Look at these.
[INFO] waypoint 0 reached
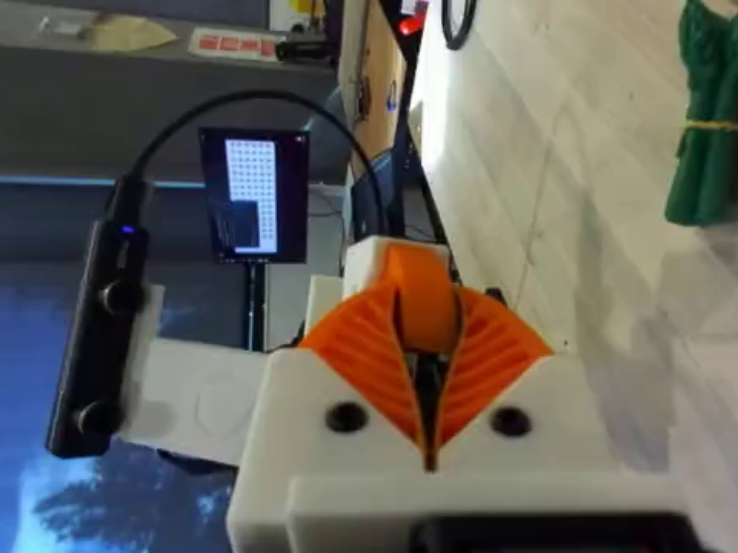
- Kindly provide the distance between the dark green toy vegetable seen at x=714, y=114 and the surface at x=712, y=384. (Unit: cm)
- 13 centimeters
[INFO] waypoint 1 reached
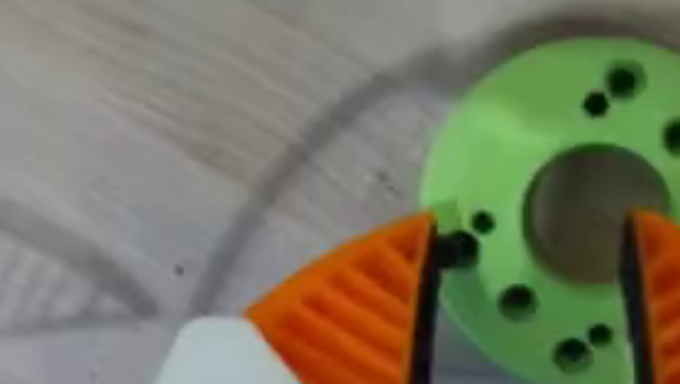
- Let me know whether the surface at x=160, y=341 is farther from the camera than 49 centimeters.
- no
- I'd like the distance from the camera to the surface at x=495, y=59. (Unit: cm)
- 23 centimeters
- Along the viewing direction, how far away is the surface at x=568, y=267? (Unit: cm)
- 23 centimeters
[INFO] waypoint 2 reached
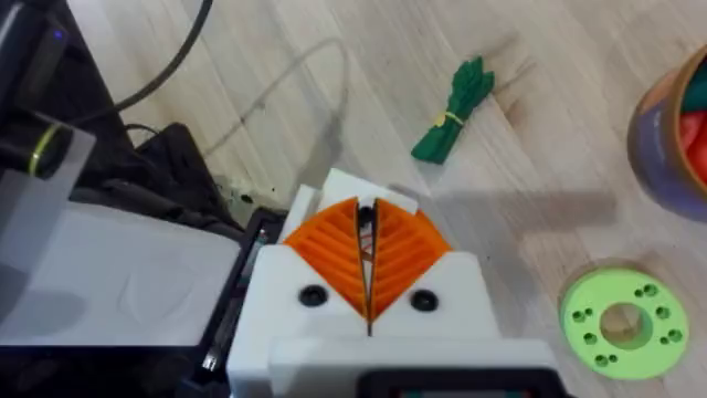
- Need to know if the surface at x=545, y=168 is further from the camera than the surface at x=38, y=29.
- yes
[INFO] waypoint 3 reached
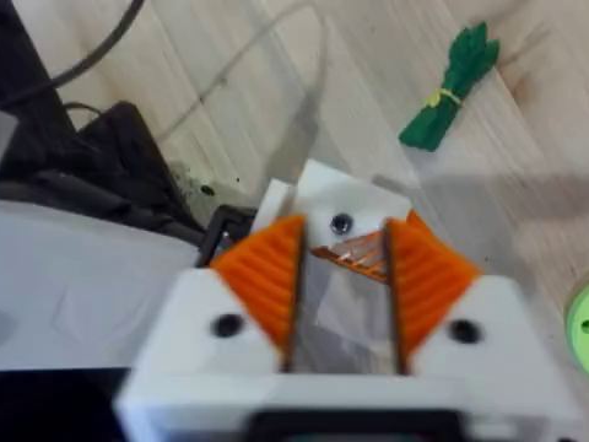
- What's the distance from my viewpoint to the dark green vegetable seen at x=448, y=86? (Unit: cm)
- 32 centimeters
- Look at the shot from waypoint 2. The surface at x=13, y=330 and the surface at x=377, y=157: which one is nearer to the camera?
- the surface at x=13, y=330
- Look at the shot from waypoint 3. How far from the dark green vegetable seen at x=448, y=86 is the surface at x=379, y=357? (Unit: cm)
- 23 centimeters
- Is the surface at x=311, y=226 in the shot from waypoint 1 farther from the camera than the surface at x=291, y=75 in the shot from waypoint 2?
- no
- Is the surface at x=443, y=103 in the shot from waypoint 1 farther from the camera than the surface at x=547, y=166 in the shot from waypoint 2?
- no
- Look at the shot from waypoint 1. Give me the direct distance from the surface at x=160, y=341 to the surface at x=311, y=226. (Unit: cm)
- 5 centimeters
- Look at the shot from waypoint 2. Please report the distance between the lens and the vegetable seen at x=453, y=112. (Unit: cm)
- 35 centimeters
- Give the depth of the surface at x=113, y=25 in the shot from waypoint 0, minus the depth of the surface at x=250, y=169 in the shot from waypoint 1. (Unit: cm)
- 312 centimeters
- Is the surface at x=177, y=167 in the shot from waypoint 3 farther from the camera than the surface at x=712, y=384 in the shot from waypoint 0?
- yes
